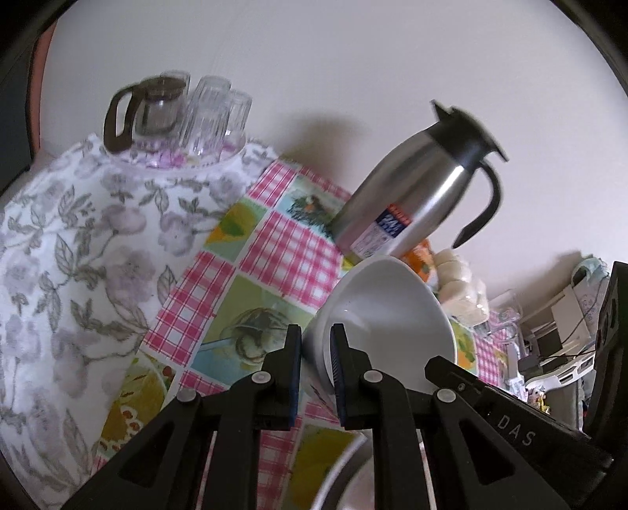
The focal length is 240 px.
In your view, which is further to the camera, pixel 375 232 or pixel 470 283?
pixel 470 283

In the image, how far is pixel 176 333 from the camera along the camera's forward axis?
195 millimetres

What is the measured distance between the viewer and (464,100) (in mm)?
299

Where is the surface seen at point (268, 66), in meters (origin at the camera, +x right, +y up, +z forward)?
(-0.084, 0.384, 0.327)

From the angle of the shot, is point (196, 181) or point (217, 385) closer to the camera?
point (217, 385)

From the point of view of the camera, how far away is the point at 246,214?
12.26 inches

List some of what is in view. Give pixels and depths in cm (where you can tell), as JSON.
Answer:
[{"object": "steel thermos jug", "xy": [412, 204], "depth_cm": 27.3}, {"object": "glass teapot", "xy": [157, 110]}, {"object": "floral cloth", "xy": [59, 255]}, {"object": "large white bowl", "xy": [384, 313], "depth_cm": 17.3}]

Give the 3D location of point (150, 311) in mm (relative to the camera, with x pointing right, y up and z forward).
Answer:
(-156, -40, 191)

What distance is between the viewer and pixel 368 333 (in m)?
0.187

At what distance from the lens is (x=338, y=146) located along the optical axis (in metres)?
0.432

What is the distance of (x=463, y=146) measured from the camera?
218mm

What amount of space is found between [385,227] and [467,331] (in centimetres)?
33.6

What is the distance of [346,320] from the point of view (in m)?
0.183

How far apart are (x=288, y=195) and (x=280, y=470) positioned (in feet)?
1.233

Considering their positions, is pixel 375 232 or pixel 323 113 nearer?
pixel 375 232

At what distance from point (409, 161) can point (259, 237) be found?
0.692 feet

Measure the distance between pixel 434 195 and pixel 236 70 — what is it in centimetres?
43.3

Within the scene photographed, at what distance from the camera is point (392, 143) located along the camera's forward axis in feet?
1.336
